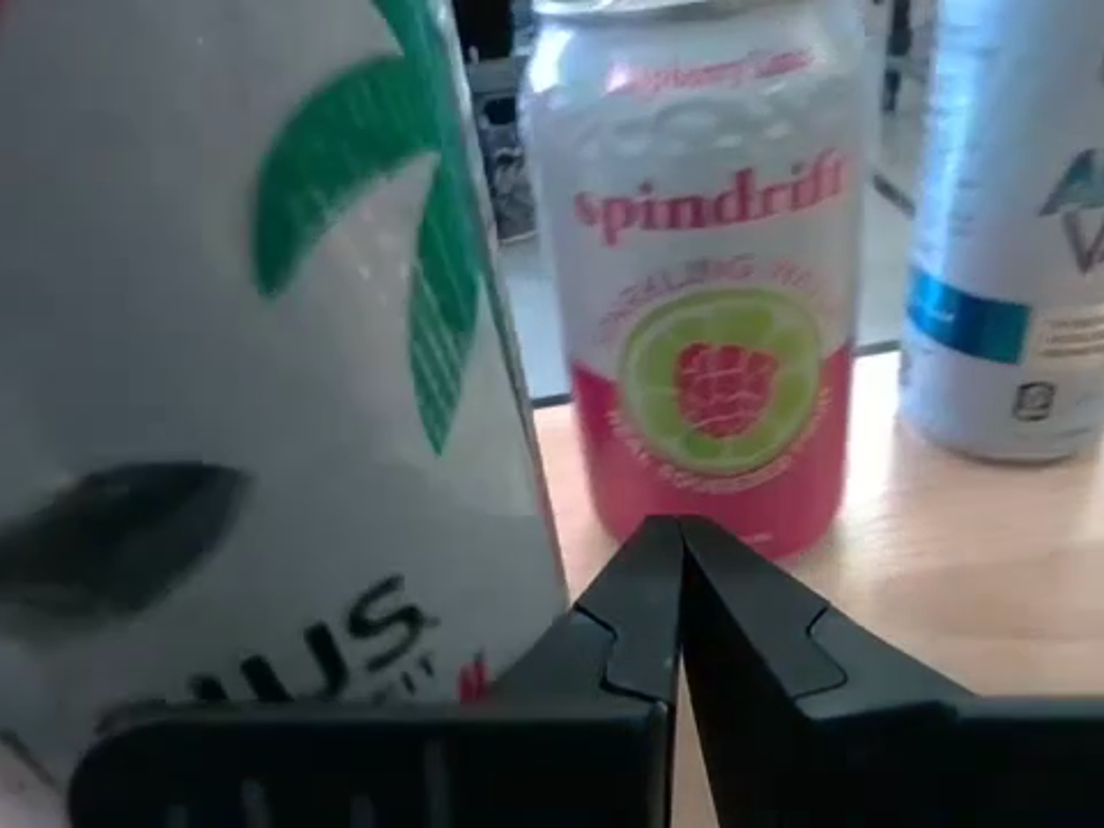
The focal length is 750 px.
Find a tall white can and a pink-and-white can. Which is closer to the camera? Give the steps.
Tall white can: pixel (1043, 231), depth ≈ 15.9 cm
Pink-and-white can: pixel (704, 302), depth ≈ 13.0 cm
Comparison: 13.0 < 15.9
Answer: pink-and-white can
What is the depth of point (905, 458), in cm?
20.4
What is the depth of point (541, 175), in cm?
13.2
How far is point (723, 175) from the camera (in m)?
0.117
